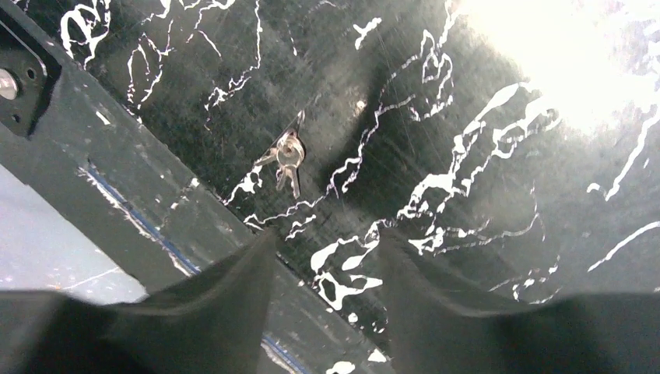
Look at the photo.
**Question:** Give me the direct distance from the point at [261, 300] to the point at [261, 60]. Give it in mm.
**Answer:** 122 mm.

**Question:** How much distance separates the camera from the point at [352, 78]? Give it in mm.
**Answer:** 165 mm.

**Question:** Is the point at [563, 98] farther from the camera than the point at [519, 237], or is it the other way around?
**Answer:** The point at [519, 237].

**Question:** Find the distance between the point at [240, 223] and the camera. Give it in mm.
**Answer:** 221 mm.

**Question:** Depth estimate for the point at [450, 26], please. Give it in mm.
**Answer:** 145 mm.

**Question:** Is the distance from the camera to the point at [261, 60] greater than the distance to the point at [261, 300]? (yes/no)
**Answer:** Yes.

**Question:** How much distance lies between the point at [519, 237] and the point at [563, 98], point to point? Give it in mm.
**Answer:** 69 mm.

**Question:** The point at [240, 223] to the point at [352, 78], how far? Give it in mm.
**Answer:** 118 mm.

